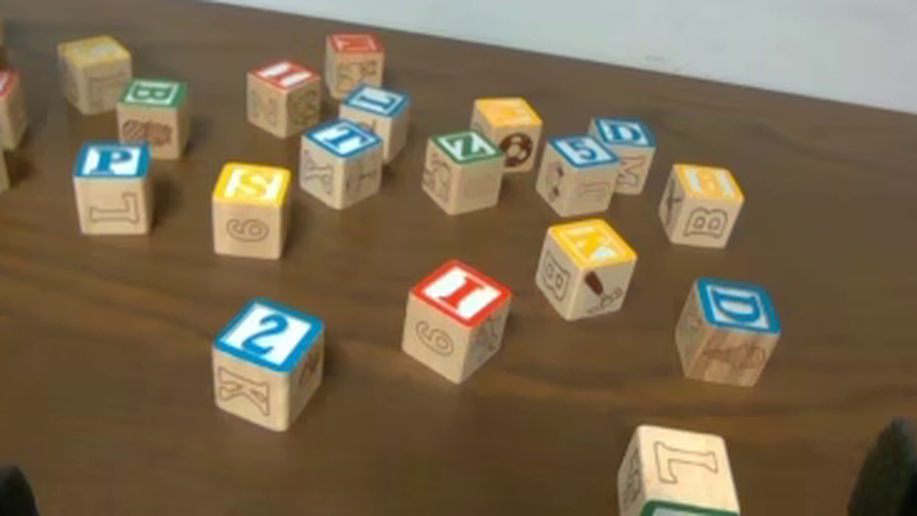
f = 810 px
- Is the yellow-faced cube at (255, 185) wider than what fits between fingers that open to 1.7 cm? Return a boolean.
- True
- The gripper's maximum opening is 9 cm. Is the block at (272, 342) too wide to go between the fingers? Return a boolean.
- False
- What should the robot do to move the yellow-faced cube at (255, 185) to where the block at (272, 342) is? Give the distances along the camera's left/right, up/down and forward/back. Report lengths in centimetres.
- Right: 2.3 cm / down: 5.9 cm / back: 7.6 cm.
